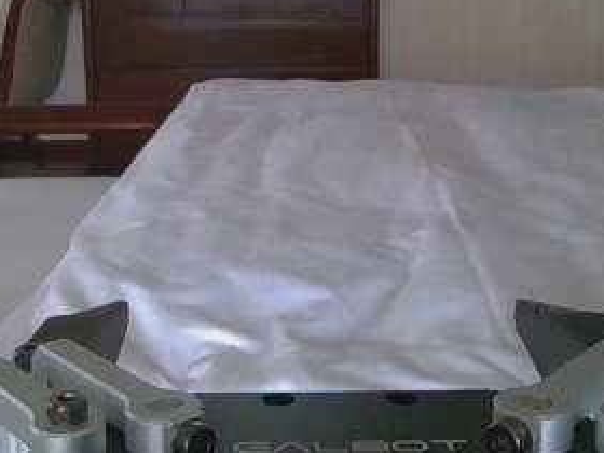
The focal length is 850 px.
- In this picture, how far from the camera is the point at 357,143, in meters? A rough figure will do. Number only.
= 1.21
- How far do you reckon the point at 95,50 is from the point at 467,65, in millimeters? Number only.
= 1603
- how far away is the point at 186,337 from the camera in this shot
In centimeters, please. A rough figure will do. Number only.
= 66
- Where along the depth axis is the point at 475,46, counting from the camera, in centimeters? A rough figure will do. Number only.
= 370
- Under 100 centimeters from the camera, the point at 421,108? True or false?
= false
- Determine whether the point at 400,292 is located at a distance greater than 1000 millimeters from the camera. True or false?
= false
